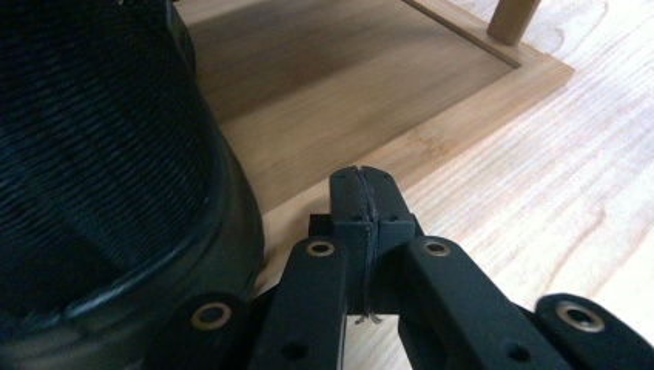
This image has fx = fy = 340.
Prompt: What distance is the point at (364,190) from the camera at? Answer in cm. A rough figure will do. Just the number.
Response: 9

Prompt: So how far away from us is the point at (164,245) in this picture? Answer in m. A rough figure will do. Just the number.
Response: 0.08

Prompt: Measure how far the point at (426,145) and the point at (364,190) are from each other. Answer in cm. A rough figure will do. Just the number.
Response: 8

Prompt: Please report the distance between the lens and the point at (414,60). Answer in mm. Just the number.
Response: 197

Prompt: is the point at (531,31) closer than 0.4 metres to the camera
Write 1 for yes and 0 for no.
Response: 1

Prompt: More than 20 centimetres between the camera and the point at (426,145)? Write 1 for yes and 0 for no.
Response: 0

